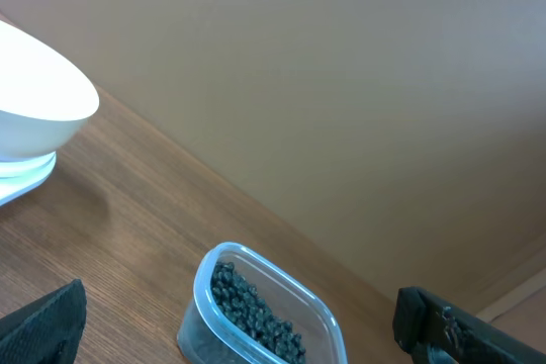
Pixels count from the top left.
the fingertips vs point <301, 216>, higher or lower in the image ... lower
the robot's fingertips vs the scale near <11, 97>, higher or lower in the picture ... lower
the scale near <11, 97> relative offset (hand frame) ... left 24.5 centimetres, then up 1.0 centimetres, then forward 27.0 centimetres
